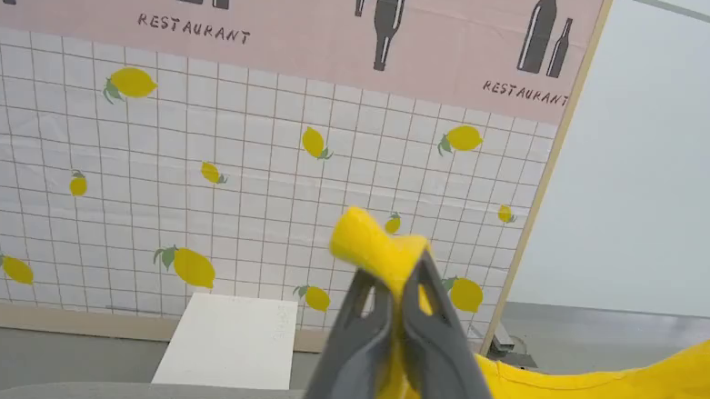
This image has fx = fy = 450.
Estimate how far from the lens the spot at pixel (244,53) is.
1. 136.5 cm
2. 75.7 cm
2
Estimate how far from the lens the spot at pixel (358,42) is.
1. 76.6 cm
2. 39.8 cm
1
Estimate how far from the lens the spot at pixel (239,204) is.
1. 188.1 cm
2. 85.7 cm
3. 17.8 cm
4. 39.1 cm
2
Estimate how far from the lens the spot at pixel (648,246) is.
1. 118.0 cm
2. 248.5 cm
1
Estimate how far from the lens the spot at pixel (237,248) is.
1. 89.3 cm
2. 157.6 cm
1
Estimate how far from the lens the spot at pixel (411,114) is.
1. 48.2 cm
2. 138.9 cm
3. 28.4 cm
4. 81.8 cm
4
